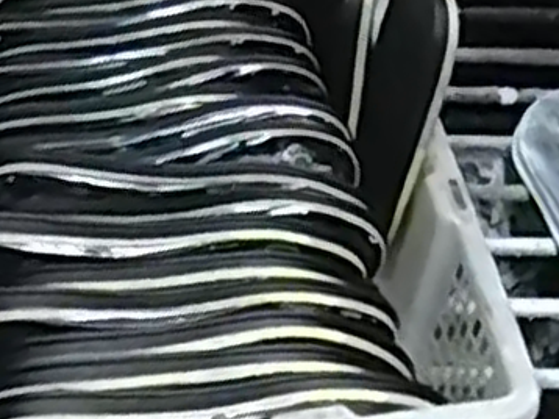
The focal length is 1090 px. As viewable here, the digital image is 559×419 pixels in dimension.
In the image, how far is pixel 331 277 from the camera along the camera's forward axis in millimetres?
586

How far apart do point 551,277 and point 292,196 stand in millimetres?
518

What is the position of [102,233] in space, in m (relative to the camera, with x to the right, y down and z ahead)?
(-0.094, 0.013, 0.575)

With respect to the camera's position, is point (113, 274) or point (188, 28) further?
point (188, 28)

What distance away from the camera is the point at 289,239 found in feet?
1.94

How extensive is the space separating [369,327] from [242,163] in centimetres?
12.2

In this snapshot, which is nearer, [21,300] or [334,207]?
[21,300]

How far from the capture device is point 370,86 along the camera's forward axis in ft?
2.28

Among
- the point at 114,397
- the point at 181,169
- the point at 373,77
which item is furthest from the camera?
the point at 373,77

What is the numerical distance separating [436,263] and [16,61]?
297mm

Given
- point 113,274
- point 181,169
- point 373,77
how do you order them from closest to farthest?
point 113,274, point 181,169, point 373,77

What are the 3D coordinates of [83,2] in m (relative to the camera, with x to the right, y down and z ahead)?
(-0.132, -0.139, 0.737)

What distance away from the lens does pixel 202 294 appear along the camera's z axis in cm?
57.2

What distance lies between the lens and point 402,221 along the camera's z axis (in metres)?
0.68

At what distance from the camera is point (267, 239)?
0.59 meters

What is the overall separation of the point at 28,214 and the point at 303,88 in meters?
0.21

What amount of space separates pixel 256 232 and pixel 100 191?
0.302 ft

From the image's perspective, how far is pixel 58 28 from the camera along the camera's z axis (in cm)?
72.0

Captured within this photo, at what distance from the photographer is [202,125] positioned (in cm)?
65.3

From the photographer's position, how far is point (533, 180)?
3.074ft

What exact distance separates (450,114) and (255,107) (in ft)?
1.24

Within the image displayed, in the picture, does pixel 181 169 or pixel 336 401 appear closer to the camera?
pixel 336 401

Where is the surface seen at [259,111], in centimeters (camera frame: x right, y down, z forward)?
(-1.2, -5.9, 65.9)
